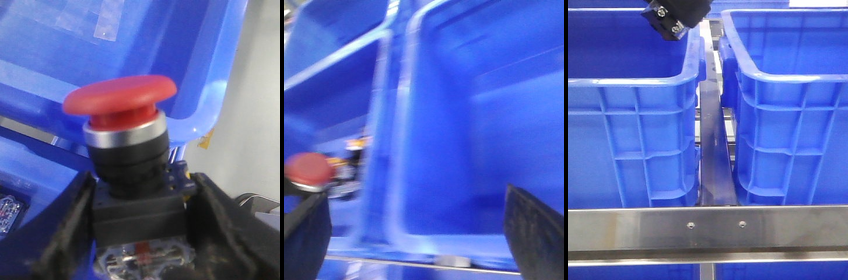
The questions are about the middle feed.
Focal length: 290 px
| the red button at pixel (307, 168) side relative to gripper (left/right) | Left. |
| gripper advance to level with the red button at pixel (307, 168) | 5in. |
